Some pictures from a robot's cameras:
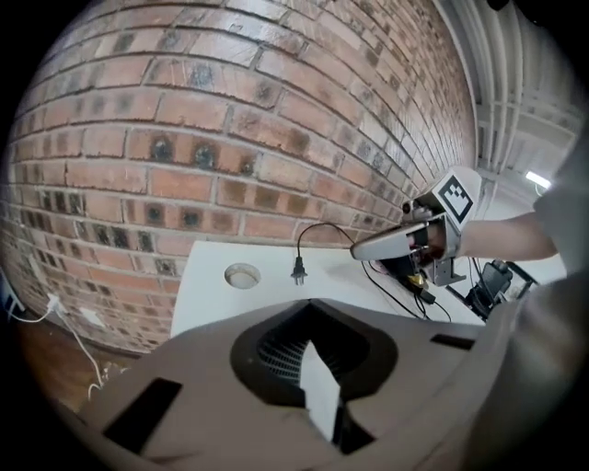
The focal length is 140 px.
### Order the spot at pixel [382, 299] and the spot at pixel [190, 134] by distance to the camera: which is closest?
The spot at pixel [190, 134] is the nearer one.

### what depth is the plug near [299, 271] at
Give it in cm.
Somewhere near 26.6 cm.

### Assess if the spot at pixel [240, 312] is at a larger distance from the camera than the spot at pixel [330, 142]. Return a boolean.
false

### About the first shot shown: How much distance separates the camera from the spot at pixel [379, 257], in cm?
I'd estimate 16.2 cm.

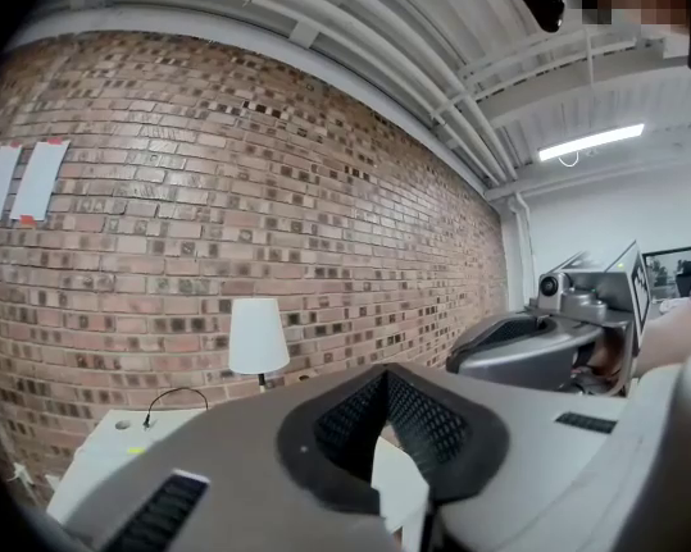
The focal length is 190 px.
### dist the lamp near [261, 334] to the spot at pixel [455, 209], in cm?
Best guess: 180.9 cm.

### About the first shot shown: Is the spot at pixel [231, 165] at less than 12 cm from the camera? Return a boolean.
false

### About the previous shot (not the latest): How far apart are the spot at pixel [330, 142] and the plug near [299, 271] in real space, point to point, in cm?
27.6 cm

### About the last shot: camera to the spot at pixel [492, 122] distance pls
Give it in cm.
Roughly 112.8 cm from the viewpoint.

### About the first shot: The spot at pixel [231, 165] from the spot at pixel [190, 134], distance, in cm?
That's roughly 8.6 cm.

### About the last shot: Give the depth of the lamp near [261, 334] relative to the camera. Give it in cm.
45.9 cm, roughly.

